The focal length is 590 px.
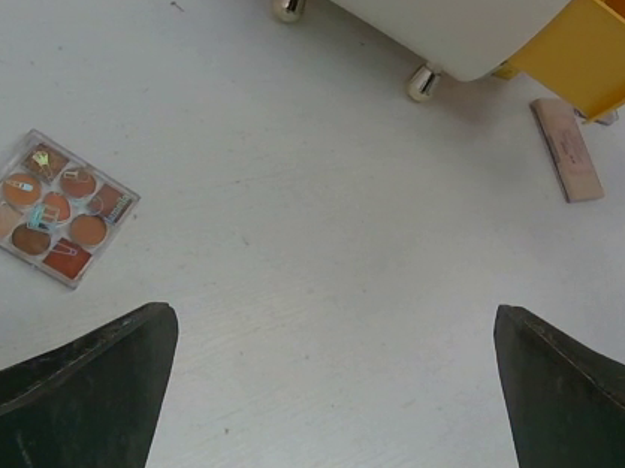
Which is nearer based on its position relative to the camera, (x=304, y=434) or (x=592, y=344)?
(x=304, y=434)

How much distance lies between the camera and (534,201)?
510mm

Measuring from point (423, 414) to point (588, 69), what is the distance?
258 mm

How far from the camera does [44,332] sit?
31.8 centimetres

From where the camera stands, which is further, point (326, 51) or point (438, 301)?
point (326, 51)

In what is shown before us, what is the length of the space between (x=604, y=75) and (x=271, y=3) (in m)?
0.251

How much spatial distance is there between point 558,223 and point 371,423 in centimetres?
26.5

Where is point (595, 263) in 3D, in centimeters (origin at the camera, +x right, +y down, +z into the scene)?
(25.8, 2.7, 51.5)

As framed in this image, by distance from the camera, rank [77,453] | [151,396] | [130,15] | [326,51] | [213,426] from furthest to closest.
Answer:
1. [326,51]
2. [130,15]
3. [213,426]
4. [151,396]
5. [77,453]

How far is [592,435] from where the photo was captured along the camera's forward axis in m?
0.085

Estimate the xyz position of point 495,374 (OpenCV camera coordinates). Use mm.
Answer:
(137, 105, 427)

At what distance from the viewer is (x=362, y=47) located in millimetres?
488

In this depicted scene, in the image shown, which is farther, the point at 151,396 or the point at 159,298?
the point at 159,298

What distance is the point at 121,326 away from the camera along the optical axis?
0.126 m

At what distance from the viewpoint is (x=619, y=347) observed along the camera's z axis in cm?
49.0

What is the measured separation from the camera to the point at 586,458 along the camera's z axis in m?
0.087

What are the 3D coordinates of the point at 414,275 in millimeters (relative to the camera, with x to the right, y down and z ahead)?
(76, 31, 428)

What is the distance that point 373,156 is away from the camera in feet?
1.481

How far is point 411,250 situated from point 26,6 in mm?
300

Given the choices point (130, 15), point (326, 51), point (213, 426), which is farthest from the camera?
point (326, 51)

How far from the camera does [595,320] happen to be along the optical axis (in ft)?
1.607

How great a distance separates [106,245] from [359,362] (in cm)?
17.3
